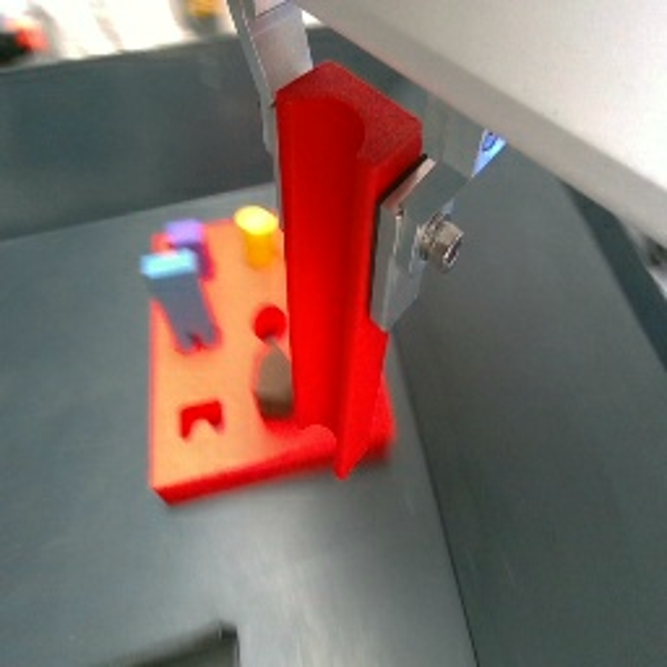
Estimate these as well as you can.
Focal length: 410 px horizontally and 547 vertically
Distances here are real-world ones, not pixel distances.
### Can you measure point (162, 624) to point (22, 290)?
362 mm

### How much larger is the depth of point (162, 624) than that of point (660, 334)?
70 mm

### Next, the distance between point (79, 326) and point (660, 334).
577 mm

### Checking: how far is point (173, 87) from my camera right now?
472 mm

